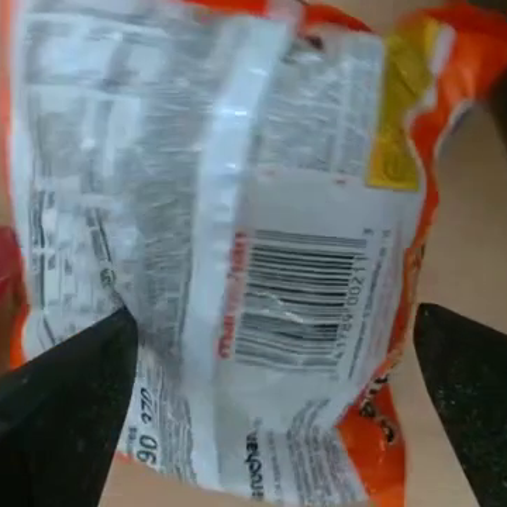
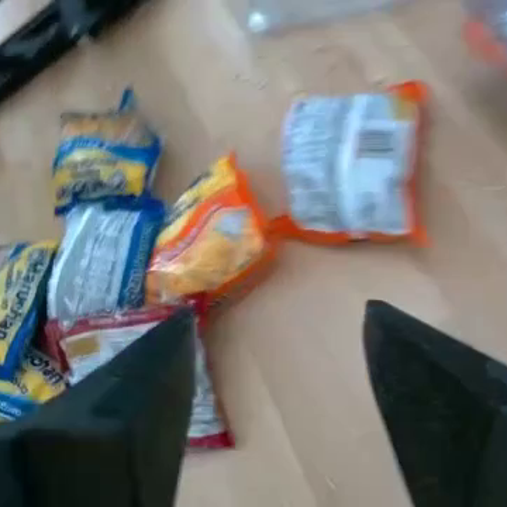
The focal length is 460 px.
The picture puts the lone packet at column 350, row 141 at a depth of 32 cm.
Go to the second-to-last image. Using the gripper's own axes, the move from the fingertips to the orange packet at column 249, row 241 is 1 cm left, 3 cm up and 1 cm back.
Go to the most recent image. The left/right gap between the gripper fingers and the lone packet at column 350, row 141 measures 7 cm right.
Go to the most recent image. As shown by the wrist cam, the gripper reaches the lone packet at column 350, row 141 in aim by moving up.
